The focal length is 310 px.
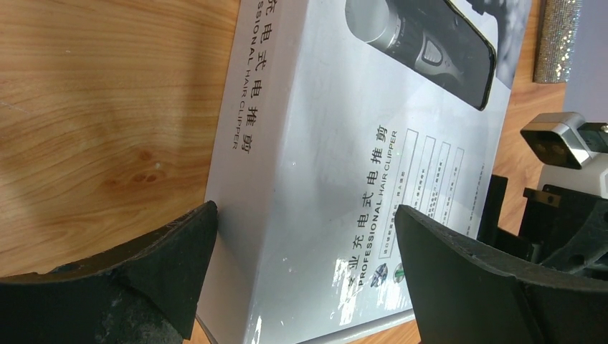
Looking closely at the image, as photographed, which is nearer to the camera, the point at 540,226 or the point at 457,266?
the point at 457,266

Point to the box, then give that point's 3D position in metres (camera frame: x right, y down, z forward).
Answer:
[323, 143], at (0.005, -0.013, 0.127)

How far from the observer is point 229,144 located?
146 mm

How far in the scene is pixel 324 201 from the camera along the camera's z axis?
0.134 metres

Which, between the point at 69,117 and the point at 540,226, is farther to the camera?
the point at 540,226

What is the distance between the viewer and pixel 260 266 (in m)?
0.120

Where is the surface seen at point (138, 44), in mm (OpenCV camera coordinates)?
(-75, -58, 135)

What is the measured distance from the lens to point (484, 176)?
0.774 feet

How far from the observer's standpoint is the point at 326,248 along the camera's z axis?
0.140 m

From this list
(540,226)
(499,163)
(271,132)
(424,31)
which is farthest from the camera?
(499,163)

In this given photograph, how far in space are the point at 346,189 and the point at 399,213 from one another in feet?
0.093

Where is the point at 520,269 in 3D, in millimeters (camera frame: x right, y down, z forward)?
(52, 23, 75)

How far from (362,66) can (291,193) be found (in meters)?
0.064

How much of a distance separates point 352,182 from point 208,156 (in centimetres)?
7.7

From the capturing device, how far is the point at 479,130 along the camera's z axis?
21.6 centimetres

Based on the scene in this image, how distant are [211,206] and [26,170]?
0.232 feet

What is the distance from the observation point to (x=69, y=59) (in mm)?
121

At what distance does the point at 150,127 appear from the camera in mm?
144
